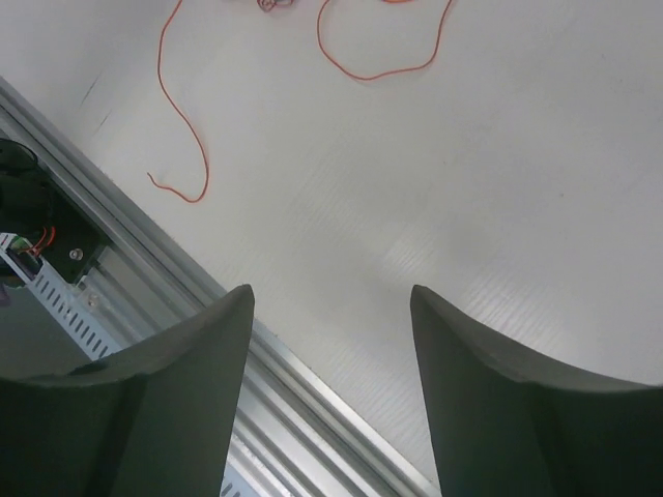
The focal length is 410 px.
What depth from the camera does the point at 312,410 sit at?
1.263 ft

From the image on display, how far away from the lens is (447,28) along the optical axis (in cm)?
37.6

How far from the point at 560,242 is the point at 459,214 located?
0.09 m

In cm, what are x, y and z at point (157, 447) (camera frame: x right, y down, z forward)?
(-3.2, 3.6, 7.1)

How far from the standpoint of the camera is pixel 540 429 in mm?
58

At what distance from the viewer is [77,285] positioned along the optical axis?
1.506ft

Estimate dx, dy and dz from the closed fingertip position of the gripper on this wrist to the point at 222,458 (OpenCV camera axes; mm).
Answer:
(-30, 42, -39)

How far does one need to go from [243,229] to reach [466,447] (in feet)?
1.16

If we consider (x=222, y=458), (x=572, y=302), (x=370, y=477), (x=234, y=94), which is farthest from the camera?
(x=234, y=94)

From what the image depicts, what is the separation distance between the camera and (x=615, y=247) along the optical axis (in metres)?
0.33

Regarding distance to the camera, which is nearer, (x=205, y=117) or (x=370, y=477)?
(x=370, y=477)

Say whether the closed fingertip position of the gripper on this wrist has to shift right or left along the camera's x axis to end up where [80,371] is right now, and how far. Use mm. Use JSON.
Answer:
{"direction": "left", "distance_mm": 44}

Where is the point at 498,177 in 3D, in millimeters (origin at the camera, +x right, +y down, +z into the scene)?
(144, -60, 357)

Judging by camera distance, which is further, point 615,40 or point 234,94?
point 234,94

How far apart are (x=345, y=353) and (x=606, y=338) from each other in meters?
0.22

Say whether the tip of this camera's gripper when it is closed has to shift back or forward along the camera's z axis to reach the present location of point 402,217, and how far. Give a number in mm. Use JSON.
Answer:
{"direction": "forward", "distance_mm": 226}

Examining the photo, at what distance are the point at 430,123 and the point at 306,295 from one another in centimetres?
20.0

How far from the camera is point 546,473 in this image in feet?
0.20

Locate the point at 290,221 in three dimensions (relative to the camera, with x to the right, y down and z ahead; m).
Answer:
(-0.045, -0.025, 0.402)

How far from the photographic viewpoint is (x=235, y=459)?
39.9cm

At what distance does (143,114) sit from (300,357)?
319 mm

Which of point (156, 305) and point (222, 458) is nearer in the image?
point (222, 458)

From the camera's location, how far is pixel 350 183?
0.39 metres

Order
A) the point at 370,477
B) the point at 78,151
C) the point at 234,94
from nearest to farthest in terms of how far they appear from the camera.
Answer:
the point at 370,477, the point at 234,94, the point at 78,151

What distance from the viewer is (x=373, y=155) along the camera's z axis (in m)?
0.39

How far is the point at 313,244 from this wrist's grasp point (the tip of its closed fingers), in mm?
247

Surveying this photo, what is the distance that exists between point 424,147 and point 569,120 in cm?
12.3
